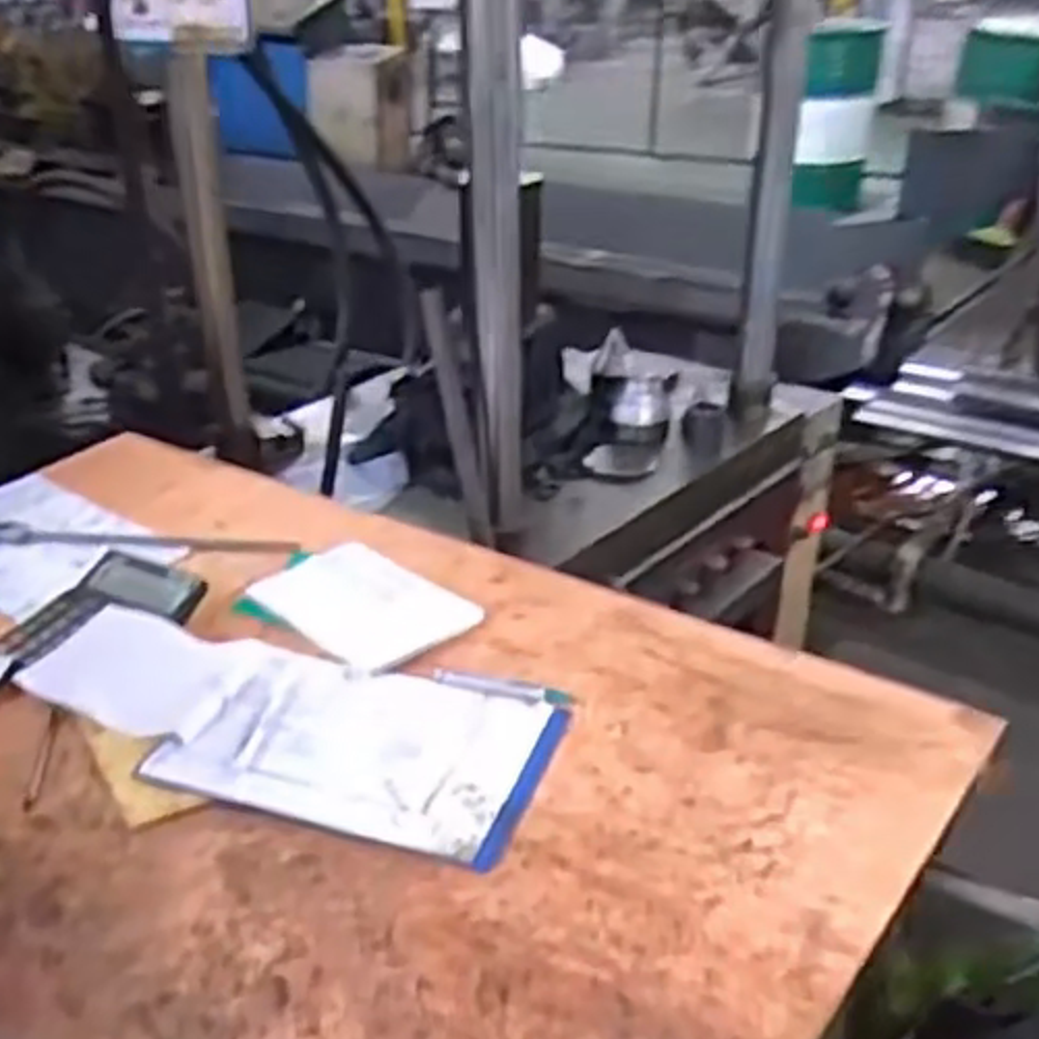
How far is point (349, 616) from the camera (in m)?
1.282
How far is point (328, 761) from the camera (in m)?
1.046
